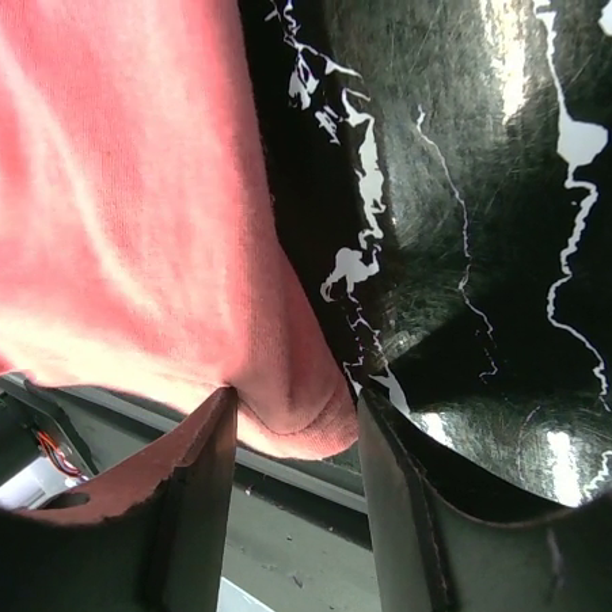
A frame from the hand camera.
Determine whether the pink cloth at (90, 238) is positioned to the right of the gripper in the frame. Nope
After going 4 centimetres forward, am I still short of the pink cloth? Nope
